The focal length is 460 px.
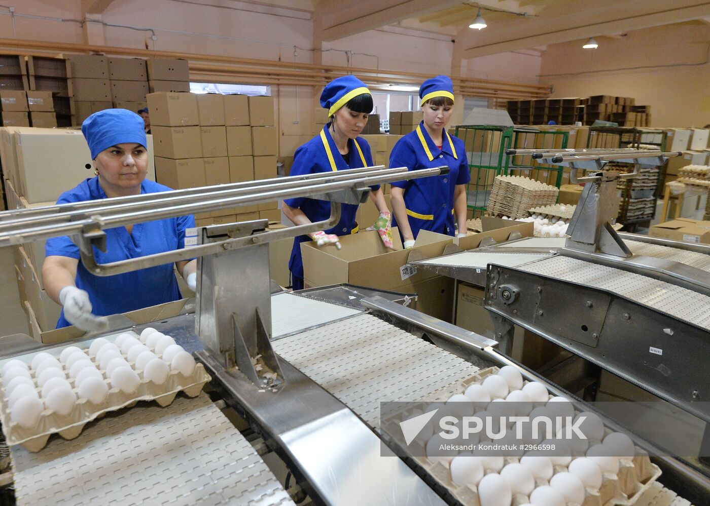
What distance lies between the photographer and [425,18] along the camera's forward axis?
876 cm

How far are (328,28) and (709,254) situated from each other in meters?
6.83

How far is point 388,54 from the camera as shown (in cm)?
872

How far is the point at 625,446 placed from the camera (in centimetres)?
71

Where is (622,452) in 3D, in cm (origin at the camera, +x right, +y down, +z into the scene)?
(41, 31, 70)

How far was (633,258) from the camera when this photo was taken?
1.85m

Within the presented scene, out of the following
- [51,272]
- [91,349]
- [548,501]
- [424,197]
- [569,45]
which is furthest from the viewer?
[569,45]

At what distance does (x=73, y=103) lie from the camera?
16.9 feet

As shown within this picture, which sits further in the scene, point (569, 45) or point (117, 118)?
point (569, 45)

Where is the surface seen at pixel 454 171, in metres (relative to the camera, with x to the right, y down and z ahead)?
(0.58, -0.48, 2.69)

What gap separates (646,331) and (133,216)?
1.42 meters

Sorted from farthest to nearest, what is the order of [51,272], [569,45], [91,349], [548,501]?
[569,45] → [51,272] → [91,349] → [548,501]

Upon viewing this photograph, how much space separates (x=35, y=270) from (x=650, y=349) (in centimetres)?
269

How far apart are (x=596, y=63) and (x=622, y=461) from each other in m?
12.2

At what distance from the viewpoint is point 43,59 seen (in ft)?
16.7

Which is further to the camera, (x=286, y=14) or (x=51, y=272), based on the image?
(x=286, y=14)

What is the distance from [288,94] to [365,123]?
6037 millimetres

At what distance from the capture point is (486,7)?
7.54 metres

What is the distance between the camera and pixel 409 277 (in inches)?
81.7

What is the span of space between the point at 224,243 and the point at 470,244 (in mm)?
1740

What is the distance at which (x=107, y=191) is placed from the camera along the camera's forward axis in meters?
1.47

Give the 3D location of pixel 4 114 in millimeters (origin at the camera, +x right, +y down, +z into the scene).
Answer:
(-3514, -1393, 4582)

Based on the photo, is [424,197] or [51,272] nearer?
[51,272]
